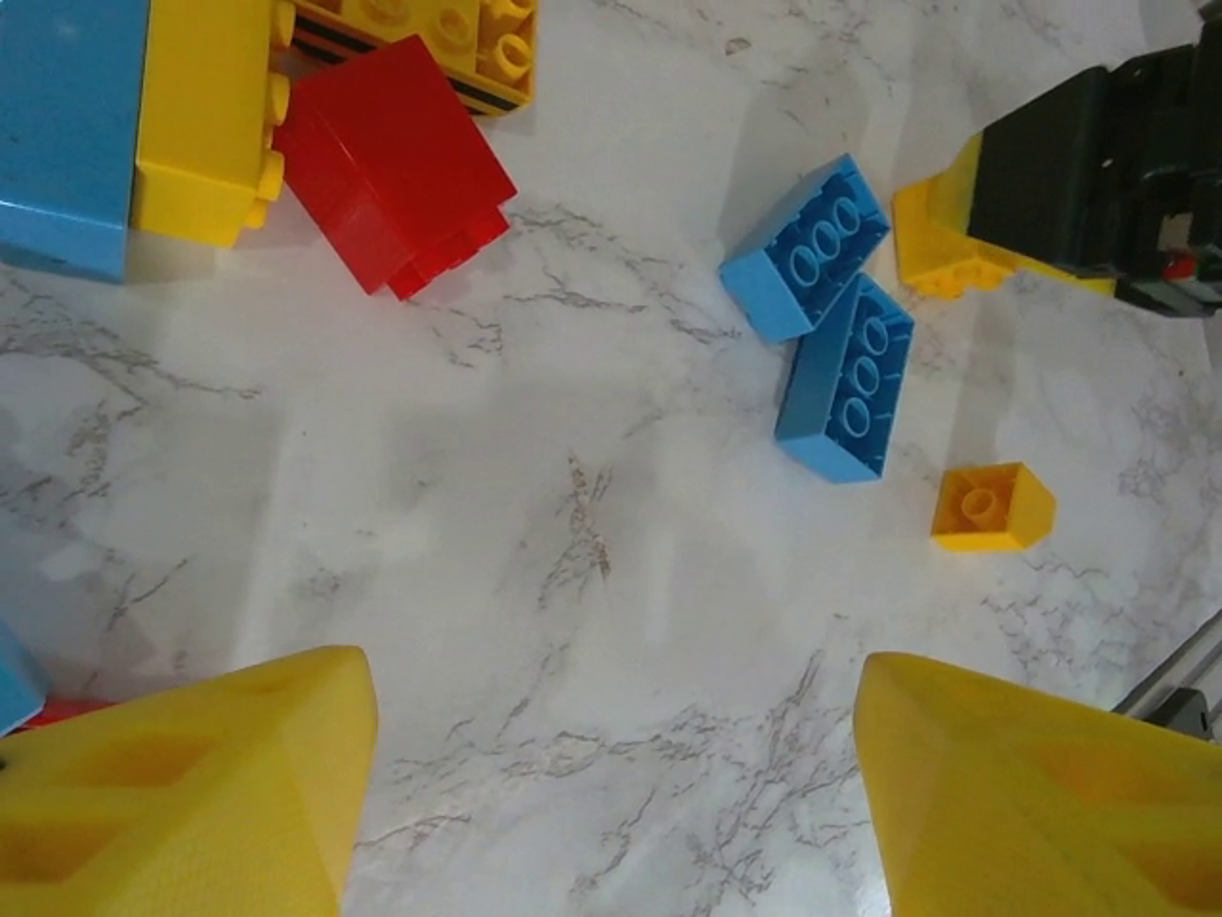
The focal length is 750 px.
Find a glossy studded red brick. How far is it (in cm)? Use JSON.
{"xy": [392, 167], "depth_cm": 15.0}
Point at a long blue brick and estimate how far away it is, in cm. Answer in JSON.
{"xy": [69, 52], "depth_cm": 12.1}
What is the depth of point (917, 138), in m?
0.32
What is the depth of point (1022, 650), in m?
0.33
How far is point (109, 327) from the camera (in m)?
0.15
